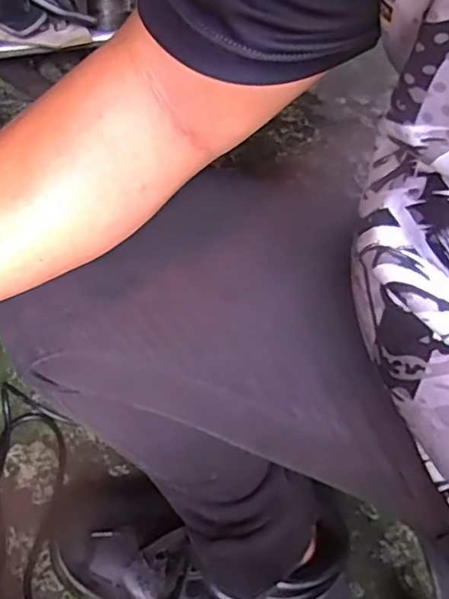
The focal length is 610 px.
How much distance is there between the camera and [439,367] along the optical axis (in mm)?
277

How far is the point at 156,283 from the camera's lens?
1.225 feet

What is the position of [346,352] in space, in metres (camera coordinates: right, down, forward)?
(0.071, 0.029, 0.391)

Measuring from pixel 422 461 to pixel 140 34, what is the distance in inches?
10.77

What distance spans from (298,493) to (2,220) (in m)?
0.337

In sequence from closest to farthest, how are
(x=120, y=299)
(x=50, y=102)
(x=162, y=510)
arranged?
(x=50, y=102)
(x=120, y=299)
(x=162, y=510)

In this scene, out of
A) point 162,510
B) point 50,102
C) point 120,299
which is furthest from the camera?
point 162,510

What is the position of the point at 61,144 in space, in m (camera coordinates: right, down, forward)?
(-0.085, -0.081, 0.302)

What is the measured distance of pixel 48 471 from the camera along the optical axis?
2.304 ft

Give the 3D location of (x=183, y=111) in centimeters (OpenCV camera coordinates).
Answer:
(-2.1, -9.8, 30.5)

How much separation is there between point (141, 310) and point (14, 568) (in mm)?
399

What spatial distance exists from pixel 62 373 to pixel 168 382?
0.068m

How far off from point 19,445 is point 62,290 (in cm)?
41.7

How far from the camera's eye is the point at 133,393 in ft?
1.333

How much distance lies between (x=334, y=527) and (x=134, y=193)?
0.372m

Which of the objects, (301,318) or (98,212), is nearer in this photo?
(98,212)

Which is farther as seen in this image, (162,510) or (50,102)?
(162,510)

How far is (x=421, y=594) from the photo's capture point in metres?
0.685

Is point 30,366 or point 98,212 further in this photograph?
point 30,366

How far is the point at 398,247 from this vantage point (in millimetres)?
287

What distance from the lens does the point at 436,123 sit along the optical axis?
24.2 centimetres

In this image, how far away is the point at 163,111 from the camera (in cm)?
30.6

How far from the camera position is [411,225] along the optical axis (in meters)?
0.282
